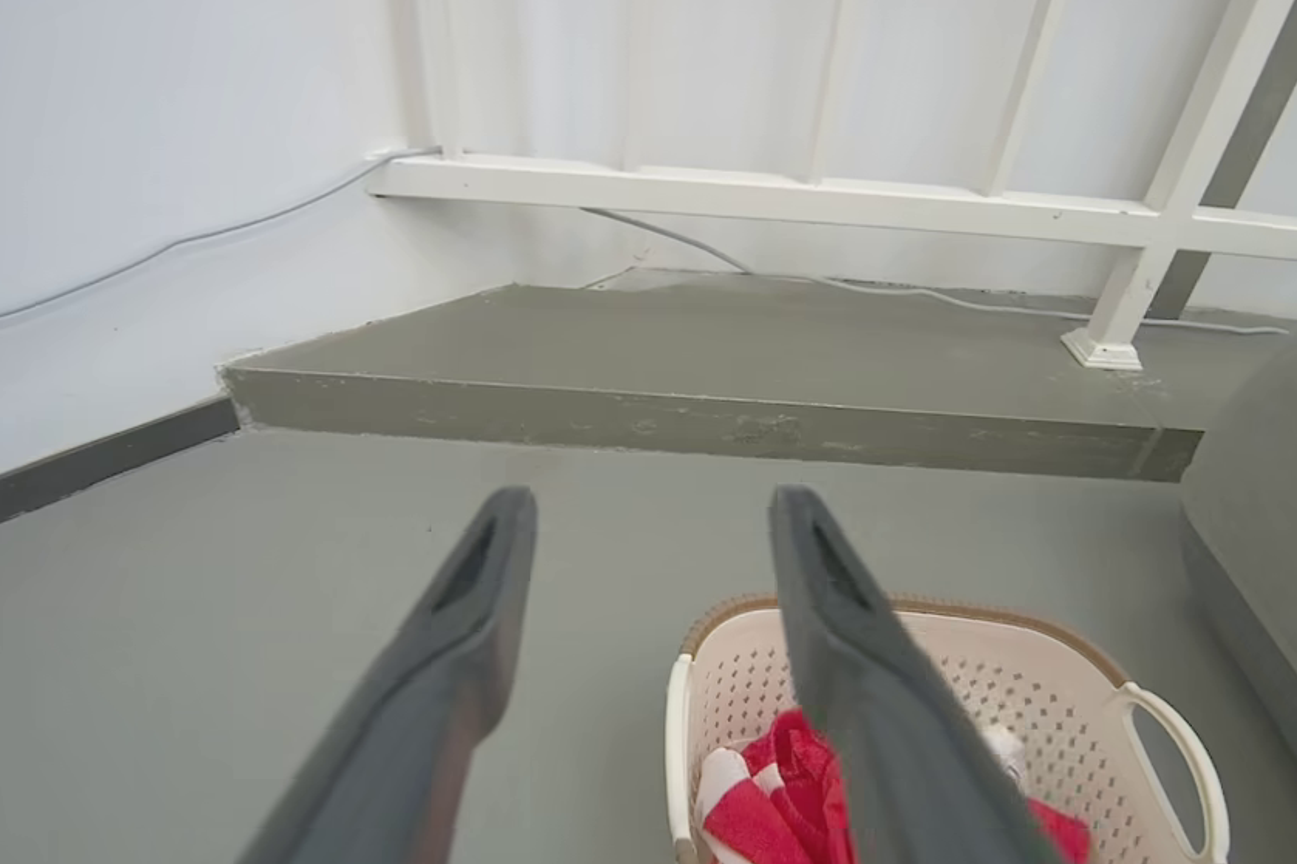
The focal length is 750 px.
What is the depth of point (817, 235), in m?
1.038
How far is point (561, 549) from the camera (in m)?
0.723
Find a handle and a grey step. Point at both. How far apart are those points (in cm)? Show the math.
Handle: pixel (1209, 855), depth ≈ 37.0 cm
Grey step: pixel (714, 365), depth ≈ 86.1 cm
Difference in the image plane ≈ 37.3 cm
Depth difference = 86.1 − 37.0 = 49.1 cm
Total distance = √(difference in the image plane² + depth difference²) = √(37.3² + 49.1²) = 61.7 cm
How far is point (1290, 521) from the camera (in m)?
0.524
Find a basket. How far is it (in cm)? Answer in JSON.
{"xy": [1038, 685], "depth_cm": 50.6}
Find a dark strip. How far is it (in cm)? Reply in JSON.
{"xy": [28, 489], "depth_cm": 72.2}
